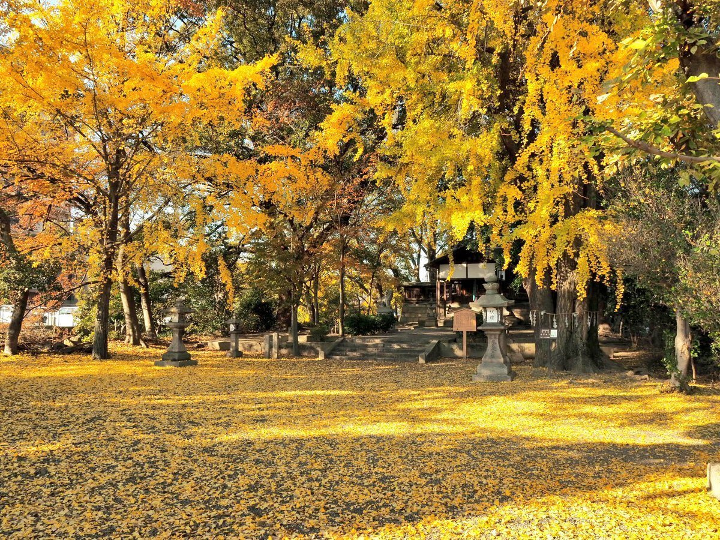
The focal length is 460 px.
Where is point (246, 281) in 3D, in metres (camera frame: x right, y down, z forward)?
(-3.93, 0.38, 15.74)

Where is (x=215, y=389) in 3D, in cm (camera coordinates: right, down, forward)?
(-256, 212, 809)

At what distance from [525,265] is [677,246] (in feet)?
7.85

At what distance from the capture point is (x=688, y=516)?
10.7 feet

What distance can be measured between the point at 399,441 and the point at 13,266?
35.1ft

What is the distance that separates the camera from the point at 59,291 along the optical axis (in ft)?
38.7

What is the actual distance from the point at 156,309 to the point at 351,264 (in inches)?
293

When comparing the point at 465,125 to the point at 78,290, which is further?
the point at 78,290

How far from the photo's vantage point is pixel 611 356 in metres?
11.9

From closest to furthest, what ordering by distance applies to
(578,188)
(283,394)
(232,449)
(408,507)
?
(408,507), (232,449), (283,394), (578,188)

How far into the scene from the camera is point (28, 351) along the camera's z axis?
12.1m

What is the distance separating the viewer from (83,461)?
14.2ft

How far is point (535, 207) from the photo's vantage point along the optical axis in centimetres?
784

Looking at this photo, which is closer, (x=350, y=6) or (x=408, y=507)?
(x=408, y=507)

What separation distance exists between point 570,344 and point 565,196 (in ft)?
10.9

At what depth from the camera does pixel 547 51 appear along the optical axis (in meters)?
7.50

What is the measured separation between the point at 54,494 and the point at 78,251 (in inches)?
392

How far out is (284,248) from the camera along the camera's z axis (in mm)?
12305

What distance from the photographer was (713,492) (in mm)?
3641

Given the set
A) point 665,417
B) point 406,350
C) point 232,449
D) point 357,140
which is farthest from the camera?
point 406,350

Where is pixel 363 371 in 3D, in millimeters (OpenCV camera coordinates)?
(76, 2342, 10562)

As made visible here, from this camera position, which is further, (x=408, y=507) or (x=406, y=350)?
(x=406, y=350)

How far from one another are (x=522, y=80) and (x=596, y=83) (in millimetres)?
2478
